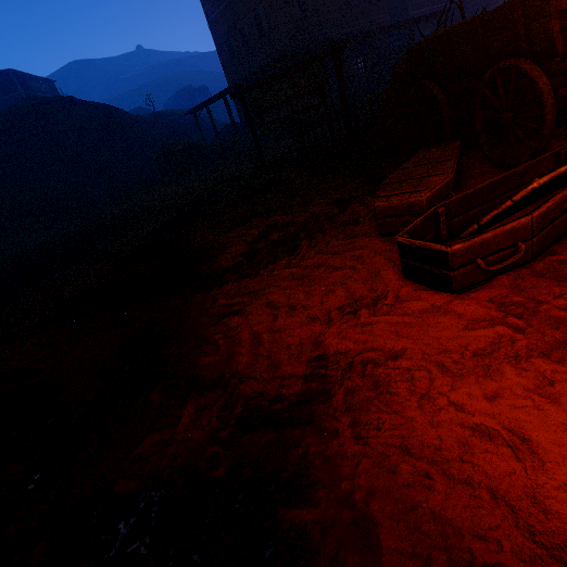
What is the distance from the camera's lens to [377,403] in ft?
5.93

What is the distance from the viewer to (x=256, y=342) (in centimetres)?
264

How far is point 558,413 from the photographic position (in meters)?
1.46

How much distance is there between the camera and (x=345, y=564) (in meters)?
1.23

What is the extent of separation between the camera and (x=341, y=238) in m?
3.98

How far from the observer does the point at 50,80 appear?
145 feet

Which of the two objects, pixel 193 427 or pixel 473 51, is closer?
pixel 193 427

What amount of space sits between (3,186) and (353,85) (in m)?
24.6

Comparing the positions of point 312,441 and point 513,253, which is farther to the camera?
point 513,253

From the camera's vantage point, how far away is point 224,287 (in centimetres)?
371

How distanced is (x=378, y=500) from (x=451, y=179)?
3.08 meters

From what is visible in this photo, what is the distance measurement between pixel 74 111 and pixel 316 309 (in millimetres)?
32495

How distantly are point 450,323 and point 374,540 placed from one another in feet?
4.35

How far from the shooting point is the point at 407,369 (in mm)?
1938

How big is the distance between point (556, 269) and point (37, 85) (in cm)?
5509

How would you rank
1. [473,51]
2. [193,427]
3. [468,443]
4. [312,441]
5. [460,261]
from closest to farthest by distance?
[468,443] < [312,441] < [193,427] < [460,261] < [473,51]

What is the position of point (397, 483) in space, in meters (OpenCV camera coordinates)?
(0.46, 0.82, 1.43)

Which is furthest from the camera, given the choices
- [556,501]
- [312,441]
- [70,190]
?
[70,190]

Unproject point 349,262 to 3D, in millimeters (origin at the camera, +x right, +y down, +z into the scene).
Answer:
(613, -195, 3301)

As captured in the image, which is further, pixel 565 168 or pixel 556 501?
pixel 565 168

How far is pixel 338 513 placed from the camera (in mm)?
1395

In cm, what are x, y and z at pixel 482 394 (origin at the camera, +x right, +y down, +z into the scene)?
(93, 52, 167)

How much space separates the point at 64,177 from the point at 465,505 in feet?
90.3
